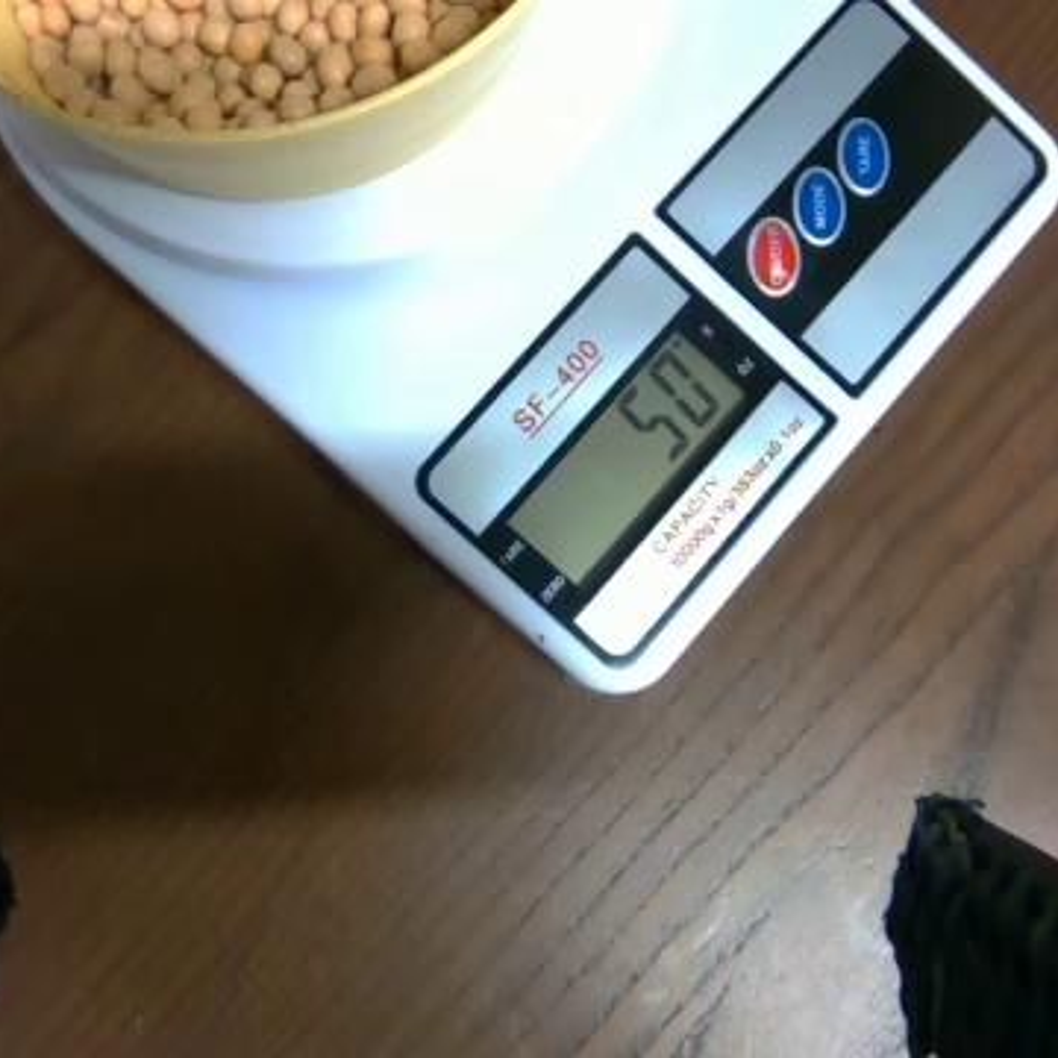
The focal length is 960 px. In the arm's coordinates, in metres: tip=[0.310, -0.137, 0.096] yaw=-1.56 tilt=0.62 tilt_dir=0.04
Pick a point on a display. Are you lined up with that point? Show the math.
Display: pixel (636, 451)
Going straight down, the gripper lands at: (460, 782)
Gap right in the image ~ 0.033 m
Gap up in the image ~ 0.063 m
Image right, in the arm's axes = (cos(yaw), sin(yaw)) = (cos(-1.56), sin(-1.56)) = (0.011, -1.000)
Image up, in the arm's axes = (-sin(yaw), cos(yaw)) = (1.000, 0.011)
Move = gap right * image right + gap up * image up = 0.033 * (0.011, -1.000) + 0.063 * (1.000, 0.011) = (0.063, -0.032) m
Target = tip + move = (0.310, -0.137) + (0.063, -0.032) = (0.373, -0.169) m
Length of the move = sqrt(0.063**2 + (-0.032)**2) = 0.071 m
Lined up (within 0.02 m)? 0.071 >= 0.02, so no
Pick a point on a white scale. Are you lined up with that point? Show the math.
White scale: pixel (589, 327)
Going straight down, the gripper lands at: (460, 782)
Gap right in the image ~ 0.024 m
Gap up in the image ~ 0.086 m
Image right, in the arm's axes = (cos(yaw), sin(yaw)) = (cos(-1.56), sin(-1.56)) = (0.011, -1.000)
Image up, in the arm's axes = (-sin(yaw), cos(yaw)) = (1.000, 0.011)
Move = gap right * image right + gap up * image up = 0.024 * (0.011, -1.000) + 0.086 * (1.000, 0.011) = (0.086, -0.023) m
Target = tip + move = (0.310, -0.137) + (0.086, -0.023) = (0.396, -0.160) m
Length of the move = sqrt(0.086**2 + (-0.023)**2) = 0.089 m
Lined up (within 0.02 m)? 0.089 >= 0.02, so no
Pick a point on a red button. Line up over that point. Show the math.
Red button: pixel (774, 239)
Going straight down, the gripper lands at: (460, 782)
Gap right in the image ~ 0.061 m
Gap up in the image ~ 0.106 m
Image right, in the arm's axes = (cos(yaw), sin(yaw)) = (cos(-1.56), sin(-1.56)) = (0.011, -1.000)
Image up, in the arm's axes = (-sin(yaw), cos(yaw)) = (1.000, 0.011)
Move = gap right * image right + gap up * image up = 0.061 * (0.011, -1.000) + 0.106 * (1.000, 0.011) = (0.107, -0.060) m
Target = tip + move = (0.310, -0.137) + (0.107, -0.060) = (0.417, -0.197) m
Length of the move = sqrt(0.107**2 + (-0.060)**2) = 0.123 m
Already lined up (within 0.02 m)? 0.123 >= 0.02, so no
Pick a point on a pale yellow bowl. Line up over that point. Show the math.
Pale yellow bowl: pixel (315, 157)
Going straight down, the gripper lands at: (460, 782)
Gap right in the image ~ -0.023 m
Gap up in the image ~ 0.098 m
Image right, in the arm's axes = (cos(yaw), sin(yaw)) = (cos(-1.56), sin(-1.56)) = (0.011, -1.000)
Image up, in the arm's axes = (-sin(yaw), cos(yaw)) = (1.000, 0.011)
Move = gap right * image right + gap up * image up = -0.023 * (0.011, -1.000) + 0.098 * (1.000, 0.011) = (0.098, 0.024) m
Target = tip + move = (0.310, -0.137) + (0.098, 0.024) = (0.408, -0.113) m
Length of the move = sqrt(0.098**2 + 0.024**2) = 0.101 m
Already lined up (within 0.02 m)? 0.101 >= 0.02, so no
